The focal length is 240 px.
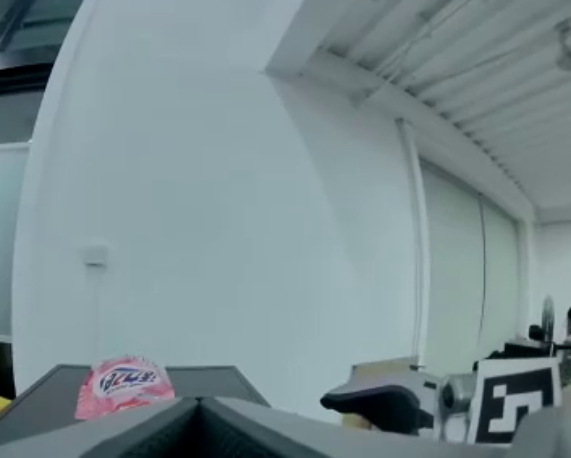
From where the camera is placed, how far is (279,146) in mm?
1324

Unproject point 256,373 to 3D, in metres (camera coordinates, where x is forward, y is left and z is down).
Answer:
(1.017, 0.102, 0.667)

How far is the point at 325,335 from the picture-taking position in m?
1.25

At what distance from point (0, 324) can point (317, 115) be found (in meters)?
2.24

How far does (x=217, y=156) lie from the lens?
1141mm

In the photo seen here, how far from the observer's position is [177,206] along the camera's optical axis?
3.273 ft

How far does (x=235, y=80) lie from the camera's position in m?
1.30

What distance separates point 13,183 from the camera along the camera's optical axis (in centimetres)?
85.9

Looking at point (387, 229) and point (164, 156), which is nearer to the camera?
point (164, 156)

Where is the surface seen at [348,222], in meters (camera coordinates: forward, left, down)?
(1.455, -0.355, -0.041)

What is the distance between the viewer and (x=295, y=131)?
55.20 inches

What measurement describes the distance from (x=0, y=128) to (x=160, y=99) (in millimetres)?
1203

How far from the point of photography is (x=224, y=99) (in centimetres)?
123.2

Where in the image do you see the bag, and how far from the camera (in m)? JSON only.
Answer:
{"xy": [123, 382], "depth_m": 0.373}

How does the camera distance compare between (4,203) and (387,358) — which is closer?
(4,203)

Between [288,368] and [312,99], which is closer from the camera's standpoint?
[288,368]

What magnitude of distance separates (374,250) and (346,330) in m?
0.51

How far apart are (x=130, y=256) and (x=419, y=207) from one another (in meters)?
1.89
